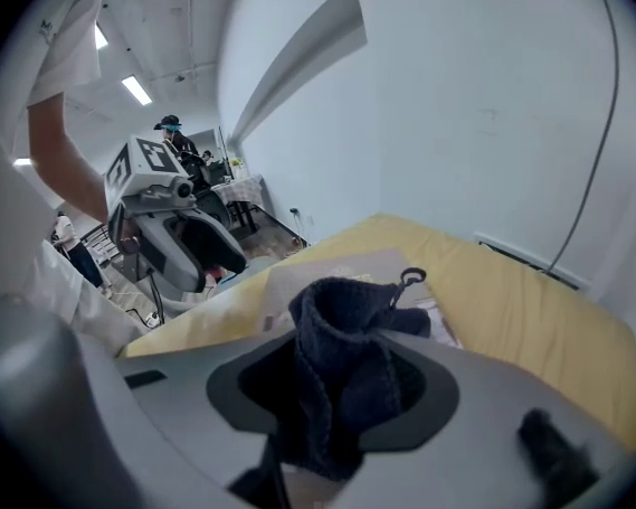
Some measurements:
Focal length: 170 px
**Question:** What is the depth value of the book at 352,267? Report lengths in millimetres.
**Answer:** I'd say 196 millimetres.

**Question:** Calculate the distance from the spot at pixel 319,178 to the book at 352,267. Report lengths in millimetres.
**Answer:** Close to 942 millimetres.

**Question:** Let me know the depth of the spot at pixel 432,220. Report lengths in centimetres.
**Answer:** 43.4 centimetres from the camera.

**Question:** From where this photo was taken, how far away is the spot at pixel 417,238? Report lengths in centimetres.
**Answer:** The camera is 28.3 centimetres from the spot at pixel 417,238.

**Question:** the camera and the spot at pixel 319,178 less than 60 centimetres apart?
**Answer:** nope

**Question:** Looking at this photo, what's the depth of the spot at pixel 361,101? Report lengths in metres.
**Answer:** Its depth is about 0.493 metres.

